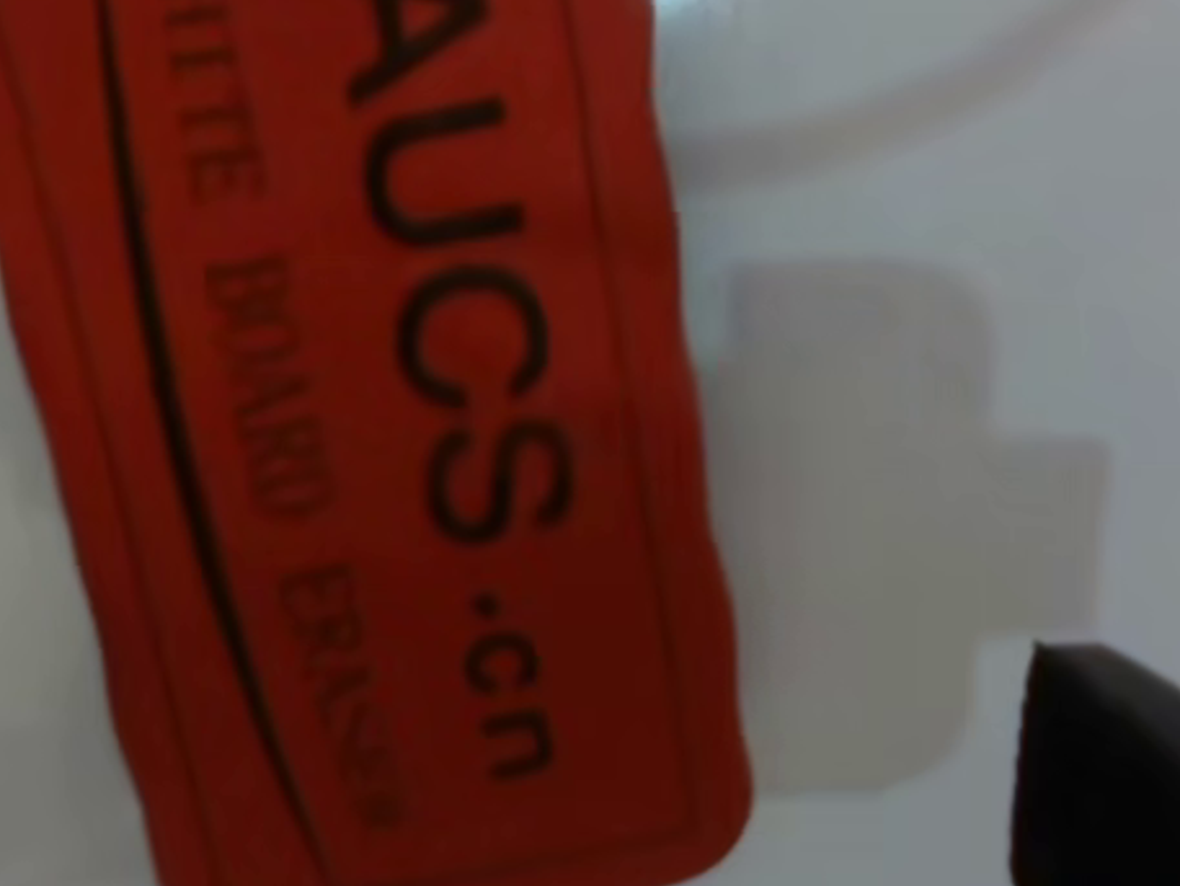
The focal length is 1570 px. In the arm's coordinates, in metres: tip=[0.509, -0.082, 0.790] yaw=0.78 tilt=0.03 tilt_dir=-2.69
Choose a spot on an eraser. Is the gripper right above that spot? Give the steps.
Eraser: at (334, 311)
Spot straight below the gripper: (422, 618)
Offset right in the image ≈ -0.008 m
Offset up in the image ≈ 0.028 m
Image right, in the arm's axes = (cos(yaw), sin(yaw)) = (cos(0.78), sin(0.78)) = (0.711, 0.703)
Image up, in the arm's axes = (-sin(yaw), cos(yaw)) = (-0.703, 0.711)
Move = offset right × image right + offset up × image up = -0.008 × (0.711, 0.703) + 0.028 × (-0.703, 0.711) = (-0.025, 0.014) m
Target = tip + move = (0.509, -0.082) + (-0.025, 0.014) = (0.484, -0.068) m
Length of the move = √((-0.025)² + 0.014²) = 0.029 m
Lined up (within 0.02 m)? 0.029 ≥ 0.02, so no
